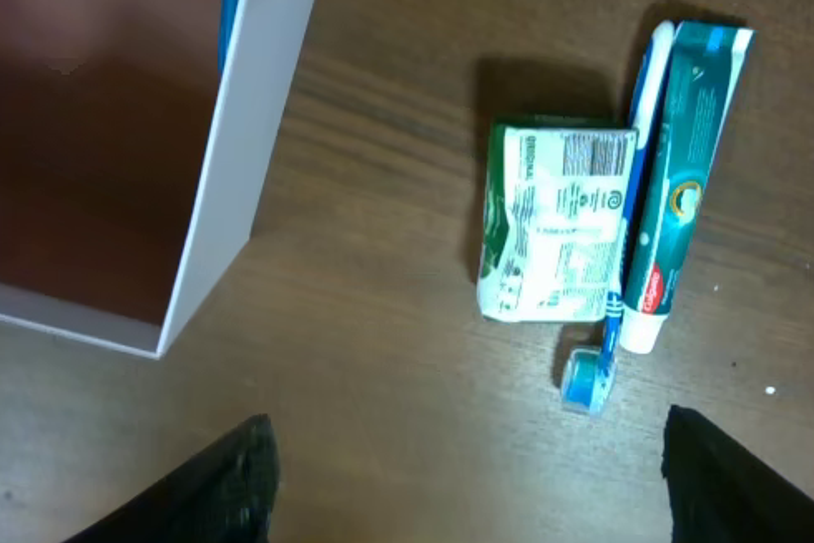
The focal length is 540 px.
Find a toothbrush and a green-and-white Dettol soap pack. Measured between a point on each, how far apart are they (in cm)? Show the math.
Toothbrush: pixel (592, 364), depth ≈ 26.7 cm
Green-and-white Dettol soap pack: pixel (562, 158), depth ≈ 20.5 cm
Difference in the image plane ≈ 9.6 cm
Depth difference = 26.7 − 20.5 = 6.2 cm
Total distance = √(difference in the image plane² + depth difference²) = √(9.6² + 6.2²) = 11.4 cm
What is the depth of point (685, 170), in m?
0.223
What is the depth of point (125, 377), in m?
0.272
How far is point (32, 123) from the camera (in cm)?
21.8
